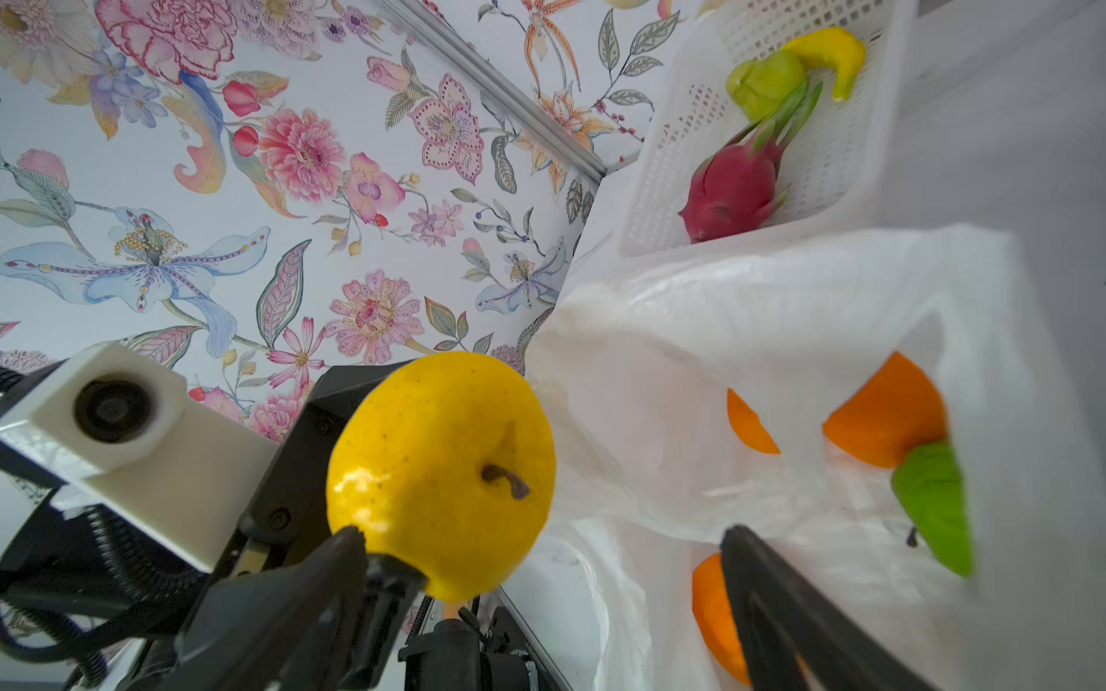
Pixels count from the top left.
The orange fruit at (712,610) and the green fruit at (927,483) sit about 14.9 cm from each other.
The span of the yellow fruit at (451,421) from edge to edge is 6.9 cm.
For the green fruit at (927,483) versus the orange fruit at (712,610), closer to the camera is the green fruit.
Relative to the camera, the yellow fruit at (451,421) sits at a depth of 11.6 cm.
